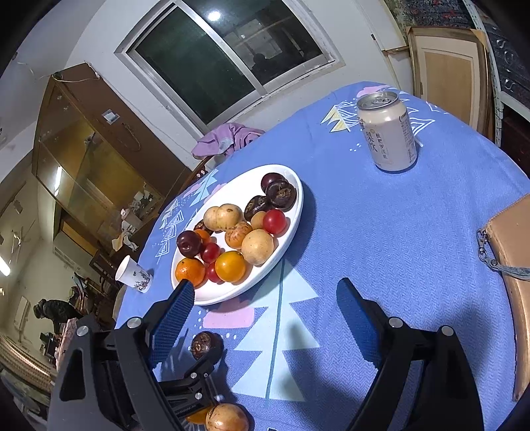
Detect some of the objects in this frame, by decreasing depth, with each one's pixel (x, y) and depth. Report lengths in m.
- purple cloth: [227, 138], 1.052 m
- white paper cup: [129, 273], 0.388 m
- white oval plate: [239, 191], 0.384 m
- orange fruit: [205, 237], 0.326 m
- dark dried fruit: [268, 178], 0.297 m
- dark dried fruit: [257, 204], 0.296 m
- red cherry tomato: [211, 251], 0.288 m
- orange fruit: [192, 270], 0.277 m
- brown round fruit: [256, 221], 0.272 m
- dark dried fruit: [282, 194], 0.269 m
- brown round fruit: [234, 236], 0.268 m
- red cherry tomato: [211, 274], 0.260 m
- red cherry tomato: [274, 220], 0.248 m
- orange fruit: [231, 266], 0.235 m
- brown round fruit: [257, 246], 0.232 m
- silver beverage can: [384, 121], 0.168 m

